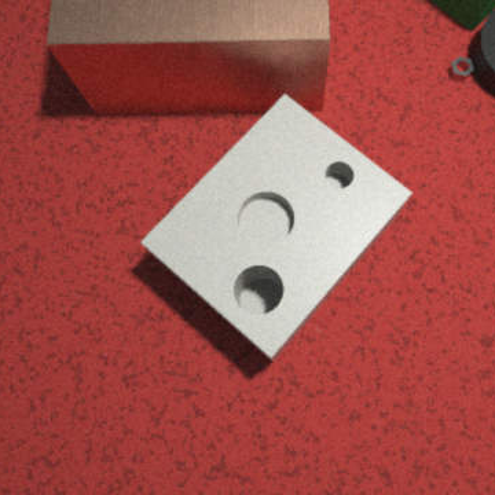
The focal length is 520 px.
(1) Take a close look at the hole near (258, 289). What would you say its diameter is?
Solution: around 2.5 cm
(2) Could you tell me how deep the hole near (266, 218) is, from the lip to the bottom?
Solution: around 0.9 cm
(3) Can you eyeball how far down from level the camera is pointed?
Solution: around 75 deg
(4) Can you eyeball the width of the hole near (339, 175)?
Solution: around 1.6 cm
